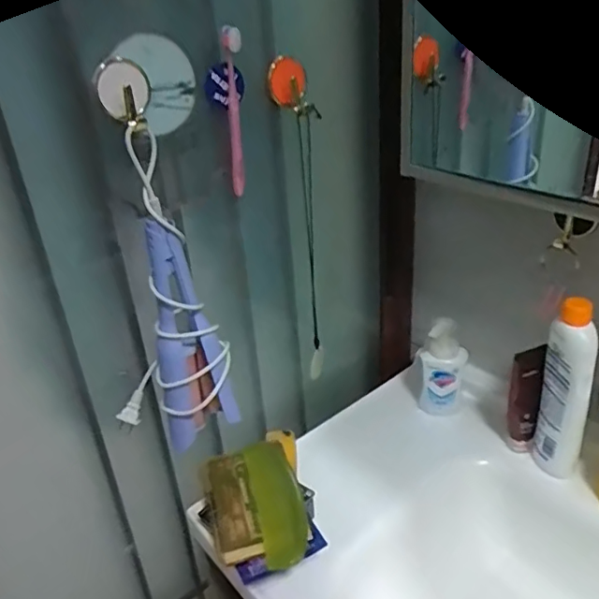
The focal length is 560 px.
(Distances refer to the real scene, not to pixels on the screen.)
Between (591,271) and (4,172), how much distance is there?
0.677 metres

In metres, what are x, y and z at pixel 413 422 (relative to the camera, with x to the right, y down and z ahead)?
(0.178, 0.193, 0.872)

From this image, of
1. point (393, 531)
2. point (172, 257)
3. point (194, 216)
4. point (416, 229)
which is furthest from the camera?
point (416, 229)

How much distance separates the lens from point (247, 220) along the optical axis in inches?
28.13

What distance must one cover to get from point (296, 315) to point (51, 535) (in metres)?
0.516

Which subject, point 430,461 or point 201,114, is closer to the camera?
point 201,114

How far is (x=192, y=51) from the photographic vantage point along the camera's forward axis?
64.9 cm

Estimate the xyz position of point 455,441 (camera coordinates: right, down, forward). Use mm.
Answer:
(235, 214, 841)

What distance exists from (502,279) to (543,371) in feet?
0.580

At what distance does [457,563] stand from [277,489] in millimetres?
263

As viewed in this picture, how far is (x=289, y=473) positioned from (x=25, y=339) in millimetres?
362

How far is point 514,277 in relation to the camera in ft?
2.767

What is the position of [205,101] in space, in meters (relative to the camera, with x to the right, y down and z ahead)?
(-0.105, -0.221, 0.623)

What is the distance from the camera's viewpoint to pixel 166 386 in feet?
2.175

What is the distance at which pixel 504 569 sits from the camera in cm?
73.2

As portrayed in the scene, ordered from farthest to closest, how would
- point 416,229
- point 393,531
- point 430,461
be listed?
point 416,229 → point 430,461 → point 393,531

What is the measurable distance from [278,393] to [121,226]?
1.227ft

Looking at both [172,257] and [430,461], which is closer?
[172,257]

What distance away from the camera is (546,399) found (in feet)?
2.420

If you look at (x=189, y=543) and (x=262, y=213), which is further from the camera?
(x=189, y=543)

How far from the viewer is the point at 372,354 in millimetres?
952

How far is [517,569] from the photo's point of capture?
0.728 metres

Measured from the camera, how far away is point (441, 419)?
88.1 cm
